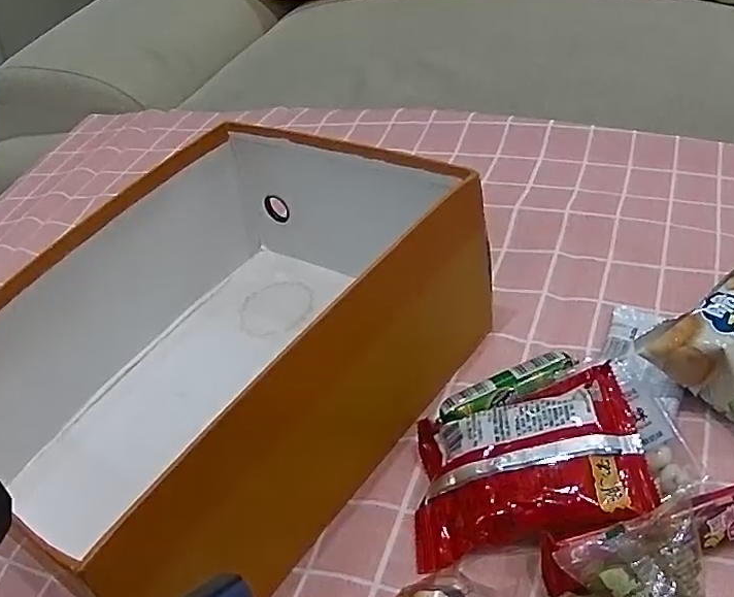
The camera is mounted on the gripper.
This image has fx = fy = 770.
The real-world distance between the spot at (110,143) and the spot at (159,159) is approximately 101 mm.
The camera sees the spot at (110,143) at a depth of 836 mm.
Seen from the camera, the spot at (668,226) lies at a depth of 539 mm.
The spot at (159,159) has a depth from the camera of 778 mm.
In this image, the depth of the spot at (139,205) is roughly 495 mm.
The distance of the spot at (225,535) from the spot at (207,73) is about 799 mm.
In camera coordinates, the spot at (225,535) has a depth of 327 mm.
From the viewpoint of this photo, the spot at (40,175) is 813 mm away.
